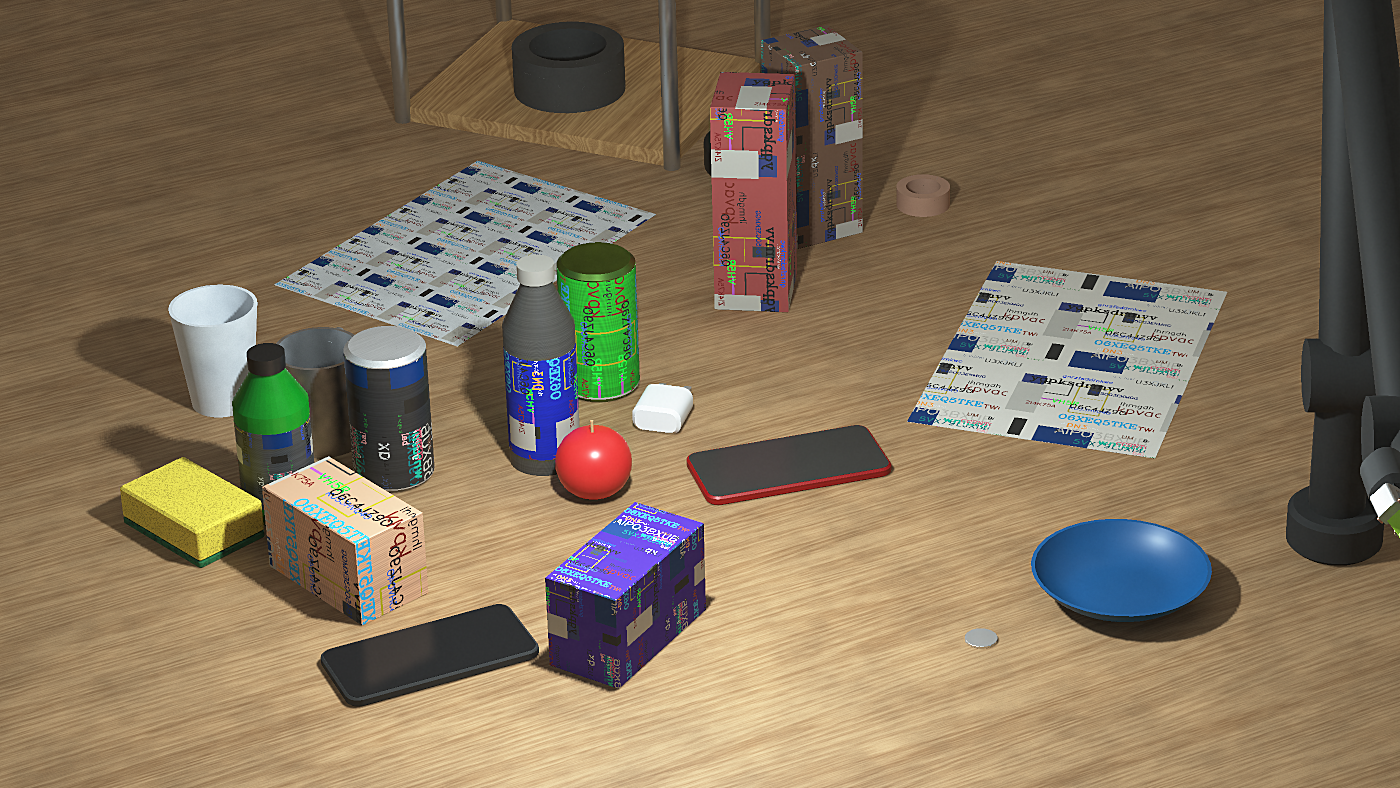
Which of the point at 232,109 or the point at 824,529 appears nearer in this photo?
the point at 824,529

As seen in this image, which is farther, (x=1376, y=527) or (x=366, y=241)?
(x=366, y=241)

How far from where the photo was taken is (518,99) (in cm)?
348.4

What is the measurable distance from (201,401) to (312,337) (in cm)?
11.6

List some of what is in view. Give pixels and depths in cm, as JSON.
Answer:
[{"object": "can", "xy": [389, 407], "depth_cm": 284.0}]

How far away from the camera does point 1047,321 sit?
10.187 ft

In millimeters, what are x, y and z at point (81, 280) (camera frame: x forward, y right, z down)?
(3214, -558, -102)

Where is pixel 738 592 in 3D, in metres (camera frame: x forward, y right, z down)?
(2.744, 0.030, 0.153)

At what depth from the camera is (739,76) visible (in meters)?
3.091

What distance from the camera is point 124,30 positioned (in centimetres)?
369.0

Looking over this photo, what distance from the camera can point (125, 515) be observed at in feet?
9.334

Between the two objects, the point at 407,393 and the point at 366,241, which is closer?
the point at 407,393

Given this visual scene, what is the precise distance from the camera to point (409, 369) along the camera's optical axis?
9.288 ft

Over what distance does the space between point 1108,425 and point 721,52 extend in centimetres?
82.1

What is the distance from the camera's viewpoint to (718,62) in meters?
3.551

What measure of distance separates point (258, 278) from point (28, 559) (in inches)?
18.98

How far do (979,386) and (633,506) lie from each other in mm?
428

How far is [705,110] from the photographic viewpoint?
3.456m
